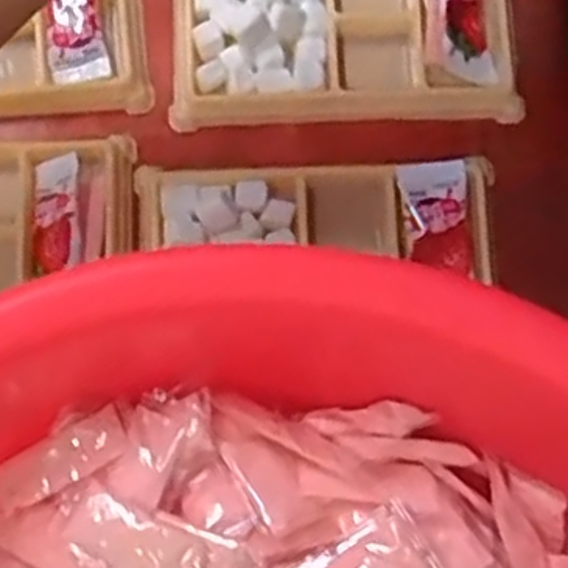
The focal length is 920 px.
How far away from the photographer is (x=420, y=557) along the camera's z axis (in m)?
0.26

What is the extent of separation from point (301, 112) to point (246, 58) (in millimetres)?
31

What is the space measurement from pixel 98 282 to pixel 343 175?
0.503ft

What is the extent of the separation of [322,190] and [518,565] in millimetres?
158

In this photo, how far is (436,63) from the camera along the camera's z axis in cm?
38.0

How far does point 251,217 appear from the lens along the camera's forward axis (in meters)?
0.36

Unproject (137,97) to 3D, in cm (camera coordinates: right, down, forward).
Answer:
(-5.9, -7.4, 36.8)

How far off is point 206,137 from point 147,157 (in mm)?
25

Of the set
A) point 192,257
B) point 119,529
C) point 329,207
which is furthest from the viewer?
point 329,207

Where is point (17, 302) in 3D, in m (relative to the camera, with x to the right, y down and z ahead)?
(-0.069, 0.005, 0.233)

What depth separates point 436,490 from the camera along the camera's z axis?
281 mm

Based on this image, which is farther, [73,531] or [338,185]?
[338,185]

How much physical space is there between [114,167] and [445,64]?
0.448 ft

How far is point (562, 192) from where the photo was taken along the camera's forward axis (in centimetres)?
38.7

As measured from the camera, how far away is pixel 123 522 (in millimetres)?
263

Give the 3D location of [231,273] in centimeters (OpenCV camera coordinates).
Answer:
(-1.4, -0.3, 23.8)

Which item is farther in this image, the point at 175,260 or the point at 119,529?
the point at 119,529

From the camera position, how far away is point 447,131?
388 mm

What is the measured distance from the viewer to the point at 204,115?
369 mm

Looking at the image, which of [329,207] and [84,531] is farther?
[329,207]

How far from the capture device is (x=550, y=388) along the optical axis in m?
0.24

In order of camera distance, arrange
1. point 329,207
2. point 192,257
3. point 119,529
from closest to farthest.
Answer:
1. point 192,257
2. point 119,529
3. point 329,207
